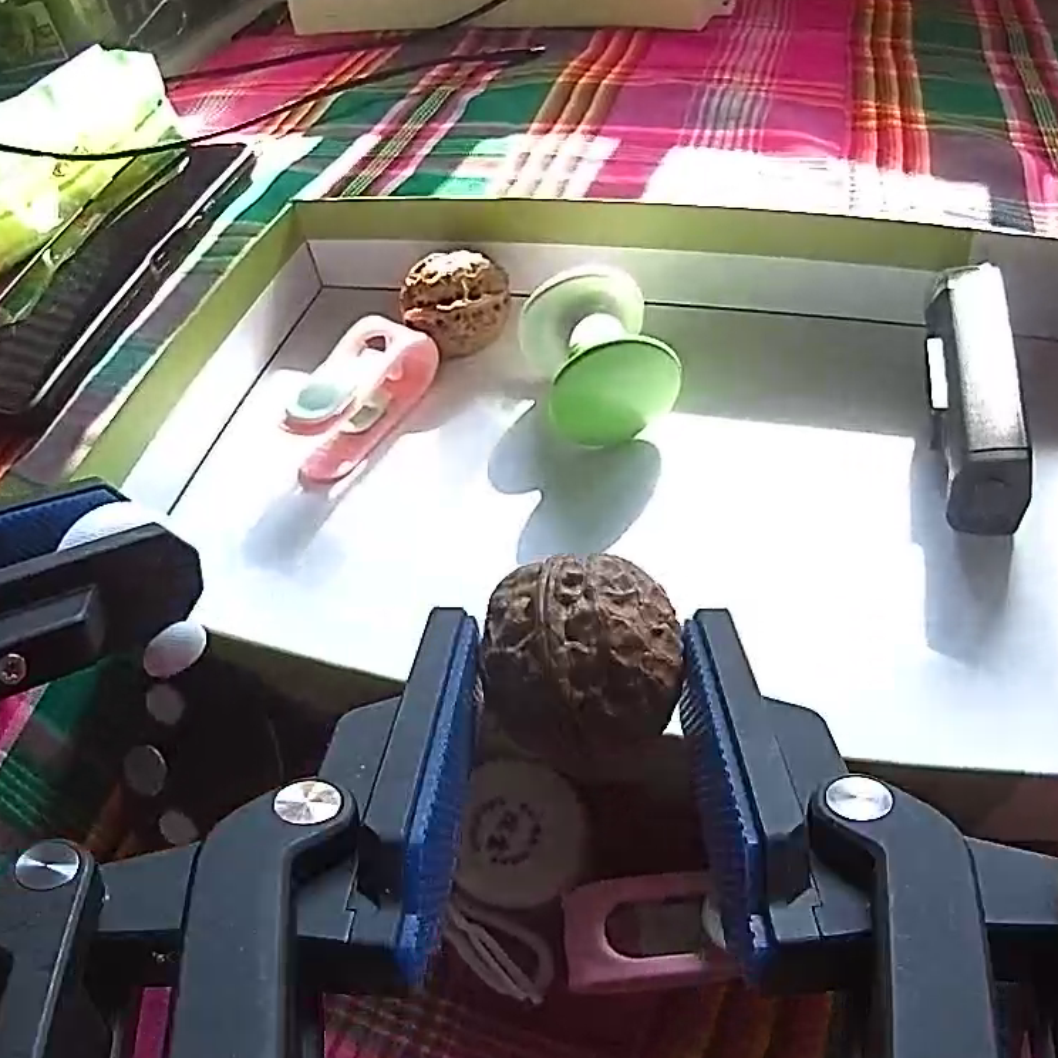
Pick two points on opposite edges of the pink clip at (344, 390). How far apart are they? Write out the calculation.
Physical size ≈ 2.5 cm
Edge pixels: (320, 368), (389, 432)
Apparent size = √((389 - 320)² + (432 - 368)²) = 94 px
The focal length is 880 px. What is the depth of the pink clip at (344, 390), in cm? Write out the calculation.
Depth = focal length × physical size / apparent size = 880 × 2.5 / 94 = 23.4 cm
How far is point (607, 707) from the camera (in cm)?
10.6
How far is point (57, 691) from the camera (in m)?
0.191
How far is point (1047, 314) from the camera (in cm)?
21.7
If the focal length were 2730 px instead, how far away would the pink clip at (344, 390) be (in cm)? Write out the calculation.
Depth = focal length × physical size / apparent size = 2730 × 2.5 / 94 = 72.6 cm
